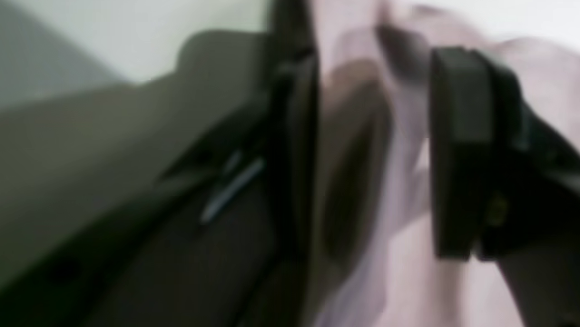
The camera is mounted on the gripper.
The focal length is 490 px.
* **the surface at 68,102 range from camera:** 13.8 centimeters
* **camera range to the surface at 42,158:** 13.7 centimeters
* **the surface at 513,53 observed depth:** 15.1 centimeters
